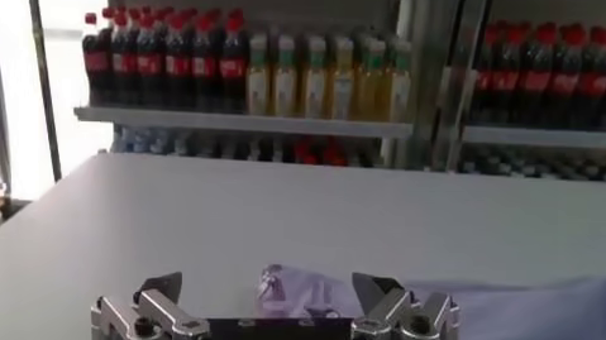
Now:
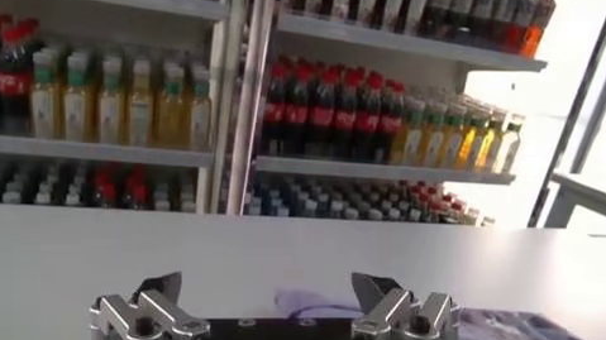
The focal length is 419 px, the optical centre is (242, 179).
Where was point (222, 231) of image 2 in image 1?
[483, 189]
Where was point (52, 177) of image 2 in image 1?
[255, 151]
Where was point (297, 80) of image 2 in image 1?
[505, 44]
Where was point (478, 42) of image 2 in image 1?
out of view
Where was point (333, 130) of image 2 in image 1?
[547, 95]
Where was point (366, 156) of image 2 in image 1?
[589, 123]
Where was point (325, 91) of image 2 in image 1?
[541, 53]
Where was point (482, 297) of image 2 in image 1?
out of view
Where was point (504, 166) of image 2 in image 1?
out of view
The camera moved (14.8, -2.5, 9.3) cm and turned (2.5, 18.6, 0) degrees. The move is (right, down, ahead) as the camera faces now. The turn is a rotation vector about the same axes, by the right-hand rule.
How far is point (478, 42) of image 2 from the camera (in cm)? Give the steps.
In image 1: out of view, so can't triangulate
Depth by eye ≈ 119.7 cm
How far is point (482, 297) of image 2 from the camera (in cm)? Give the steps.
In image 1: out of view, so can't triangulate
Depth by eye ≈ 45.7 cm
